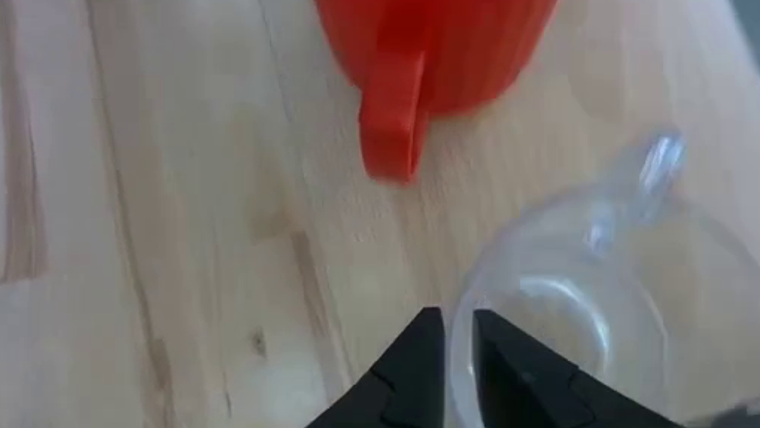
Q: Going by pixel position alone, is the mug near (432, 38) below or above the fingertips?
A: above
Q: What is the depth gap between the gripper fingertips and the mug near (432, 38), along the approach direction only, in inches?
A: 1.7 inches
